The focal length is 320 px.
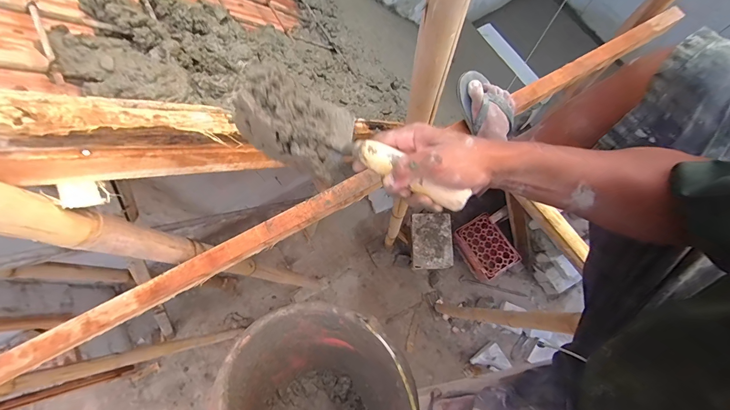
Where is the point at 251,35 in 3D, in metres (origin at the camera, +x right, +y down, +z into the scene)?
(-0.267, -0.397, 0.749)

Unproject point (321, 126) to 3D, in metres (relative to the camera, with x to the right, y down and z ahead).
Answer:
(-0.049, -0.088, 0.358)

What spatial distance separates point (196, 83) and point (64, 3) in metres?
0.250

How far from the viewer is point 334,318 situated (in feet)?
1.911

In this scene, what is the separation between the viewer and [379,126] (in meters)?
0.836

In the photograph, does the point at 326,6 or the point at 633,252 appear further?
the point at 326,6

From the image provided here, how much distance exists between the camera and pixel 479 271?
2.648 metres

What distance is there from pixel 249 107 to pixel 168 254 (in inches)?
18.31

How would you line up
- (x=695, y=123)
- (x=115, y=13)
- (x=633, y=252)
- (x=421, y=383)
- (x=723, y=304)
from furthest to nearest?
(x=421, y=383)
(x=115, y=13)
(x=633, y=252)
(x=695, y=123)
(x=723, y=304)

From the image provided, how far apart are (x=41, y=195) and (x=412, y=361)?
2.610 meters

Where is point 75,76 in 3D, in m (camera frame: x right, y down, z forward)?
(-0.400, -0.178, 0.441)

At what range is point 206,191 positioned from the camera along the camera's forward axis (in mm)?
2299

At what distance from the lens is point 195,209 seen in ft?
7.724

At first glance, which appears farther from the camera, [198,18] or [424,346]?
[424,346]

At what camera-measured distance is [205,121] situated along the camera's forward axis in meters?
0.505

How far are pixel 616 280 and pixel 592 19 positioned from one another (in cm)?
243.7

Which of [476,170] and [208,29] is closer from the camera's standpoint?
[476,170]

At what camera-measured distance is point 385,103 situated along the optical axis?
1008mm

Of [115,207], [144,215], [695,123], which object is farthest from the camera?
[144,215]

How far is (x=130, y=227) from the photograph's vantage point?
0.564 metres

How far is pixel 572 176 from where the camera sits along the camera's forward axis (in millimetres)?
320

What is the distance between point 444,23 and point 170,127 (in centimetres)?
43.5

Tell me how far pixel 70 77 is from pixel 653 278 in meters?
0.829
